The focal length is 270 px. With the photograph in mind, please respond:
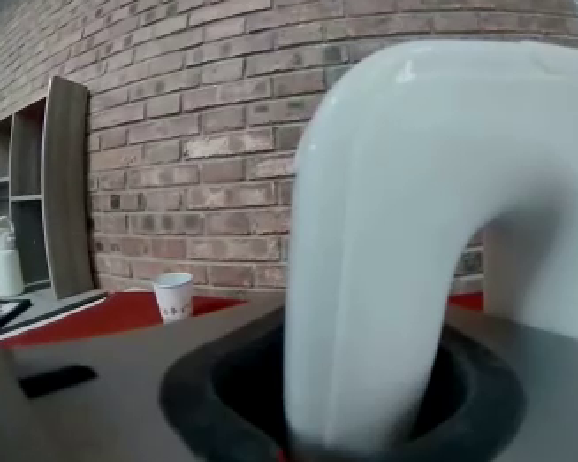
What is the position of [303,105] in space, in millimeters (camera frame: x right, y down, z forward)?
(23, -258, 513)

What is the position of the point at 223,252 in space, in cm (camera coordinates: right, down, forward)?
(-14.7, 4.9, 62.1)

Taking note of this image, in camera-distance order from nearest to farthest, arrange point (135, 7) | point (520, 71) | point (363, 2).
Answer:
1. point (520, 71)
2. point (363, 2)
3. point (135, 7)

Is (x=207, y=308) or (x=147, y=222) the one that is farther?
(x=147, y=222)

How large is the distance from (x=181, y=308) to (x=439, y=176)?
1.670 feet

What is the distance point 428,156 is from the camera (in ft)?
0.178

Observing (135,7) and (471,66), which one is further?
(135,7)

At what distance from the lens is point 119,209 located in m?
0.701

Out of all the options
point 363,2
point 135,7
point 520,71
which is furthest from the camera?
point 135,7

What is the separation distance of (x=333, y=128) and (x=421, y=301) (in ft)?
0.159

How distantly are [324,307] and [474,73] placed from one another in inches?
2.73

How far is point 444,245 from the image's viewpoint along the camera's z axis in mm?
60

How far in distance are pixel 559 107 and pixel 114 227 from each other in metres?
0.876

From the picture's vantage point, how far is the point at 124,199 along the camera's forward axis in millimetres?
690

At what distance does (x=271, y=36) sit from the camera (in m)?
0.506

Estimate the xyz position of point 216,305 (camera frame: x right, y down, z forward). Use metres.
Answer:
(-0.158, 0.162, 0.598)

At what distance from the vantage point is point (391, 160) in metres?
0.056

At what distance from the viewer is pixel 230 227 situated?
60.6 cm

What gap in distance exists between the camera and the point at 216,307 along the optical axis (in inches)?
22.94

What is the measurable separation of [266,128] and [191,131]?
19.0 centimetres

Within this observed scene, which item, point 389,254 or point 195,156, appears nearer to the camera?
point 389,254

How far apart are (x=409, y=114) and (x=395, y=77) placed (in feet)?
0.034

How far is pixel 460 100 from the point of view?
0.049 m
